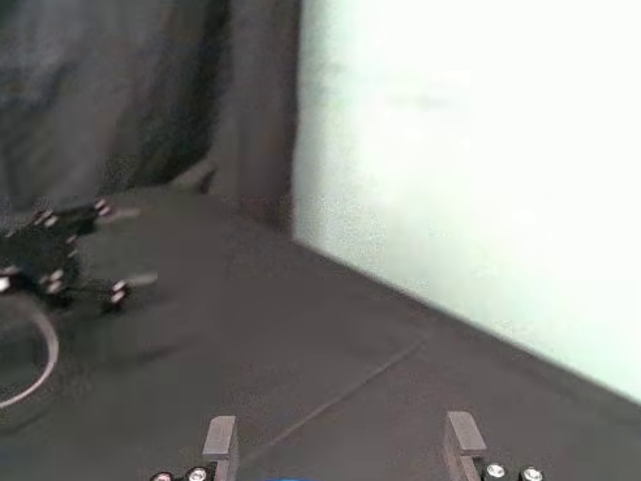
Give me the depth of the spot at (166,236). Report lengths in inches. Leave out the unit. 27.4
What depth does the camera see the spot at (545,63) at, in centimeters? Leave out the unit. 67.6
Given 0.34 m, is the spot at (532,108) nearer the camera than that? No
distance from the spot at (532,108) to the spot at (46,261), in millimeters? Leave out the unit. 619
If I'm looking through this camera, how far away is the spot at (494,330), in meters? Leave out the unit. 0.831
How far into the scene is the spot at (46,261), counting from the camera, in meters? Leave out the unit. 0.361
